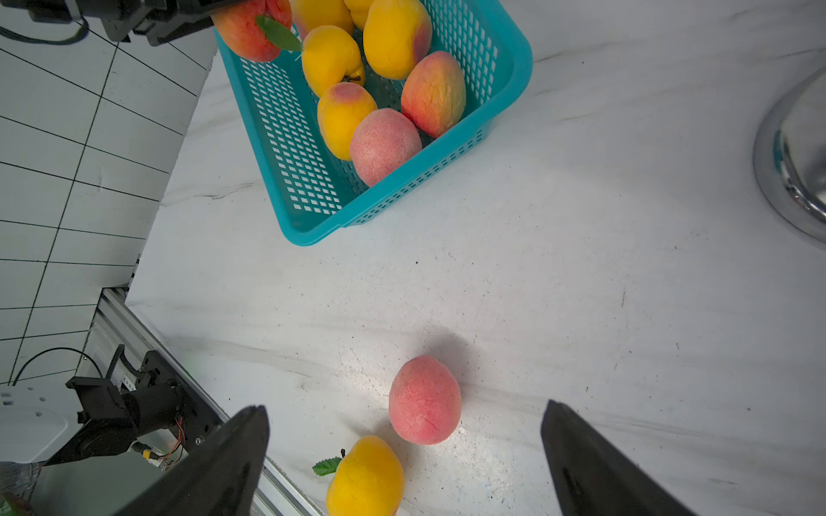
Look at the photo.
Q1. What distance separates the yellow peach @ (365, 477) from the camera?
A1. Approx. 27.7 cm

Q2. How far laterally do the gripper fingers have to travel to be aligned with the yellow peach @ (365, 477)?
A2. 3.6 cm left

Q3. Please report the up or down distance, in the wrist camera image, between the gripper's pointing line and the yellow peach @ (365, 477).
A3. 21.2 cm down

